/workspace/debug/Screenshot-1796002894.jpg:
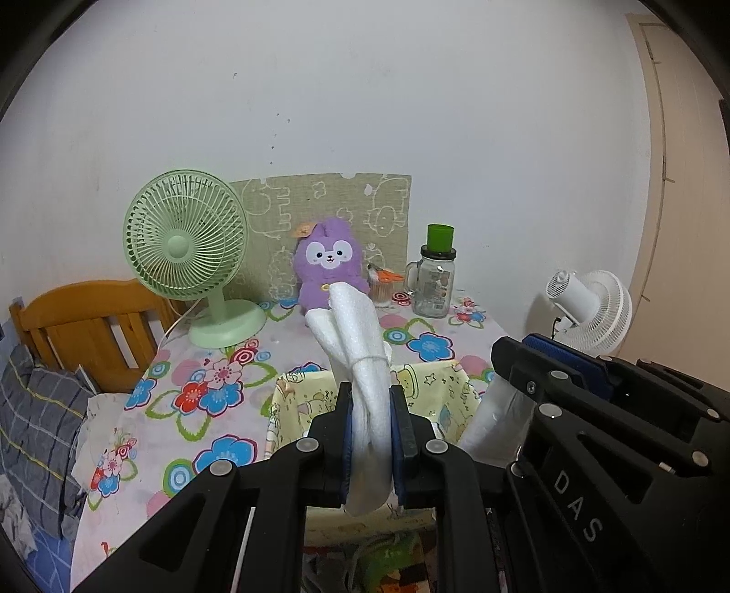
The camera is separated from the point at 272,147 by 48.7 cm.
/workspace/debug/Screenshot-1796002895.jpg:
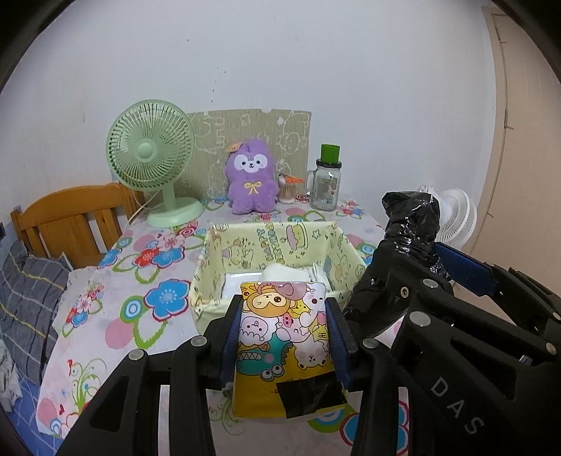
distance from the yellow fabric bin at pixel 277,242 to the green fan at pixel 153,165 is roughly 32.7 cm
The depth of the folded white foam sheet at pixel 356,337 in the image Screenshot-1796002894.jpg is 9.9 cm.
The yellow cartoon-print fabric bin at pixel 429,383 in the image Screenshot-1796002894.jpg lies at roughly 30.3 cm from the camera.
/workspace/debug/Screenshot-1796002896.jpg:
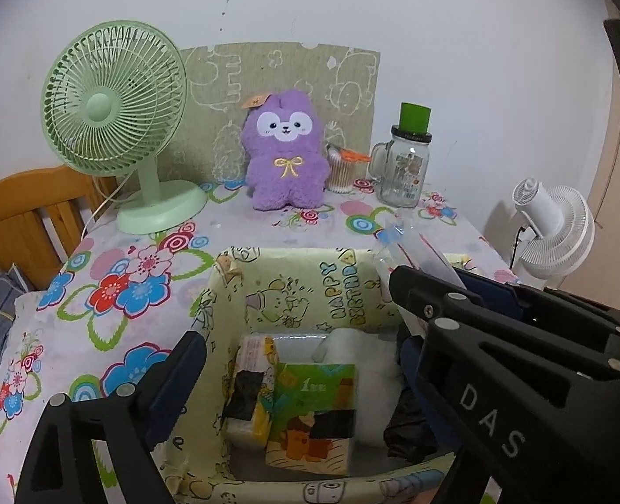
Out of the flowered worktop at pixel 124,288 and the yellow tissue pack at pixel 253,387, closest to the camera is the yellow tissue pack.
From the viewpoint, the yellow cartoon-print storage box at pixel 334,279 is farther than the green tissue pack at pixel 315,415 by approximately 5.8 cm.
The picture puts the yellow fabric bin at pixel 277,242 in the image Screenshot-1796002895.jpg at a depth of 33.4 cm.
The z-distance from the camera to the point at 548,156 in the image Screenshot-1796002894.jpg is 57.3 cm.
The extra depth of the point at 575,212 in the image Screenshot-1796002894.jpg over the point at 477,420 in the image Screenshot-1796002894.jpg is 53.2 cm.
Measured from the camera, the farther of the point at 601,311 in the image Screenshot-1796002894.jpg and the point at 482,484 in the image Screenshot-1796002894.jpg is the point at 601,311 in the image Screenshot-1796002894.jpg.
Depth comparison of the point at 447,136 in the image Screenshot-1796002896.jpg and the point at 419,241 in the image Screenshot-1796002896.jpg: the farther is the point at 447,136 in the image Screenshot-1796002896.jpg.
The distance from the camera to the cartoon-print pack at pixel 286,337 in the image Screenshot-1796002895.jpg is 9.8 cm.
